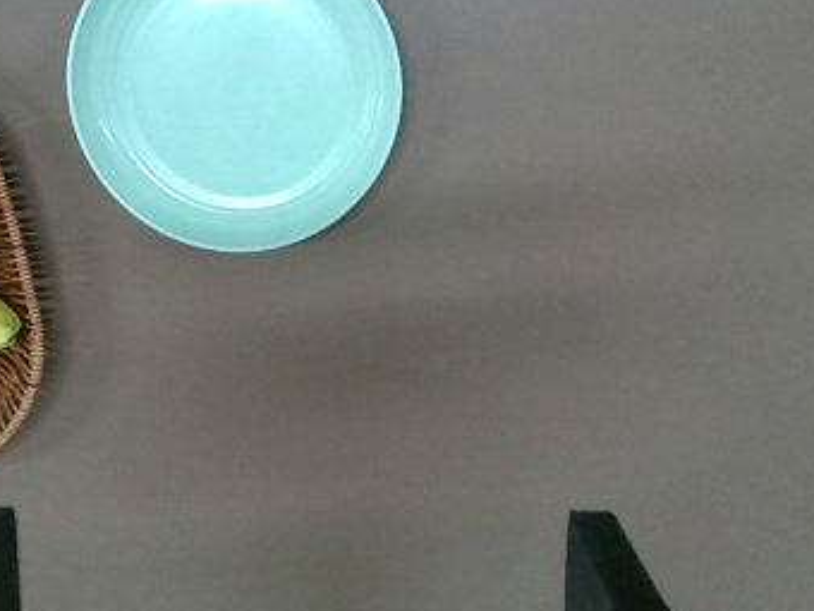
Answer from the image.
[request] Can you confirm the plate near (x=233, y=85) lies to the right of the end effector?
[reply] No
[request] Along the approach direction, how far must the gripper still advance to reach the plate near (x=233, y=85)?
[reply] 40.6 cm ahead.
